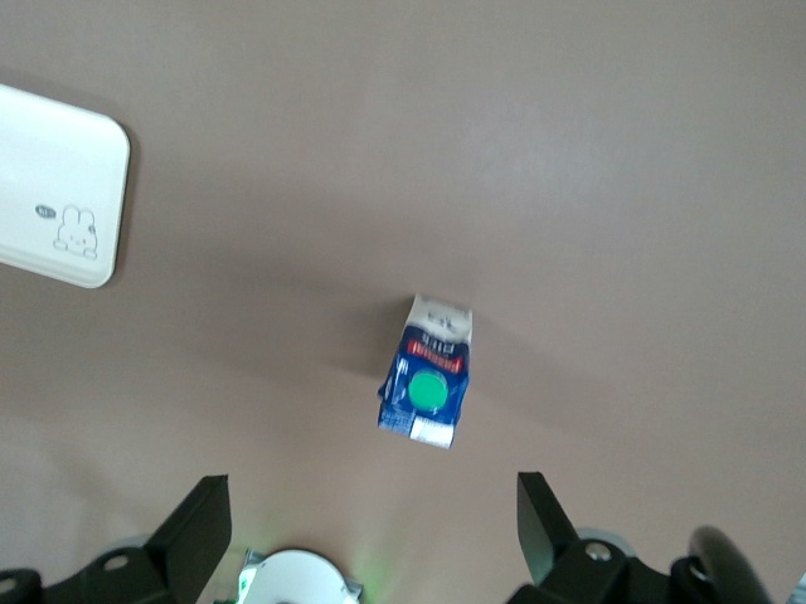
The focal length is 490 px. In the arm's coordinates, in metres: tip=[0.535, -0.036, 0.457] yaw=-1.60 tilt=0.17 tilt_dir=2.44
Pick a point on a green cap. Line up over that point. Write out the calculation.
Green cap: at (426, 384)
Where the gripper would land: (431, 262)
Error right in the image ≈ 0.003 m
Error up in the image ≈ -0.087 m
Image right, in the arm's axes = (cos(yaw), sin(yaw)) = (cos(-1.60), sin(-1.60)) = (-0.029, -1.000)
Image up, in the arm's axes = (-sin(yaw), cos(yaw)) = (1.000, -0.029)
Move = error right · image right + error up · image up = 0.003 · (-0.029, -1.000) + (-0.087) · (1.000, -0.029) = (-0.087, 0.000) m
Goal = tip + move = (0.535, -0.036) + (-0.087, 0.000) = (0.448, -0.036) m
Distance to move = √((-0.087)² + 0.000²) = 0.087 m
Lined up before moving (within 0.02 m)? 0.087 ≥ 0.02, so no
